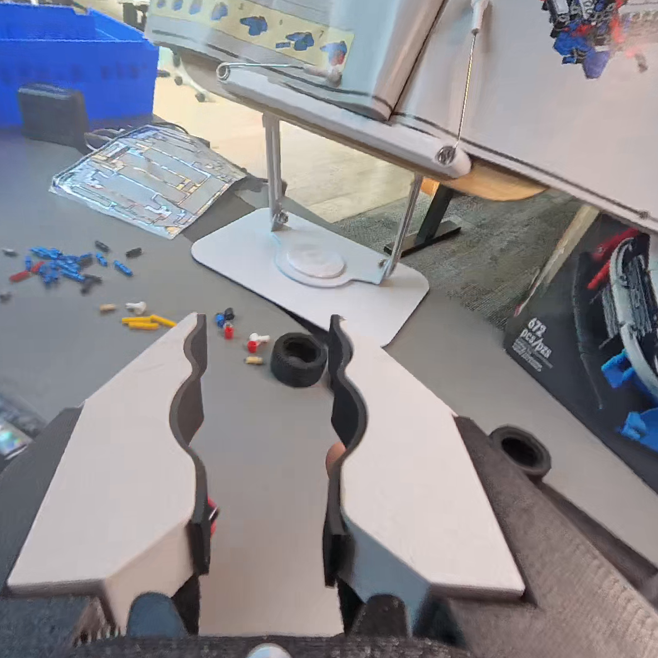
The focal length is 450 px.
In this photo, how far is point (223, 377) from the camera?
1.109ft

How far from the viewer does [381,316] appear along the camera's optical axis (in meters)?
0.445

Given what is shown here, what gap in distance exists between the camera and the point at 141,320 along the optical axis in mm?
356

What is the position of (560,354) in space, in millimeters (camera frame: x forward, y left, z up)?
(411, -191, -25)

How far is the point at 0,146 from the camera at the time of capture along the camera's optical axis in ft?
1.754

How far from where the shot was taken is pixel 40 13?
27.55 inches

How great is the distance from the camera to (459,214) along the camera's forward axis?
256.5 cm

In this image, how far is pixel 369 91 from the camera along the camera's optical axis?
1.063 ft

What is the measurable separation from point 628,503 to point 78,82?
2.585ft

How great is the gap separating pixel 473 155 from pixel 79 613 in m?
0.339

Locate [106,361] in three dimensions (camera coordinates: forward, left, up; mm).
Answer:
(318, 171, -26)

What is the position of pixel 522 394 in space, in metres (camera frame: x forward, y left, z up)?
(0.414, -0.163, -0.060)

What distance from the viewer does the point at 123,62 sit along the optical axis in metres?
0.650

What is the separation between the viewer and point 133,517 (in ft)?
0.215
